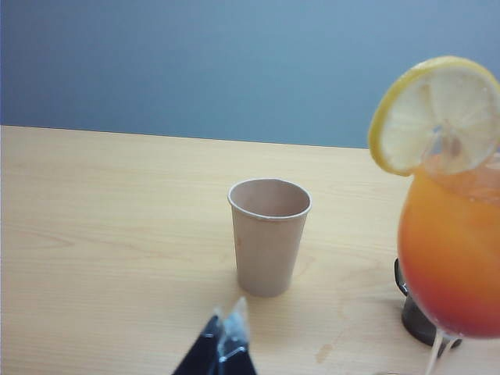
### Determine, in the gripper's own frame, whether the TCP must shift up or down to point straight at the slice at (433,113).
Up.

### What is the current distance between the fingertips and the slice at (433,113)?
4.9 in.

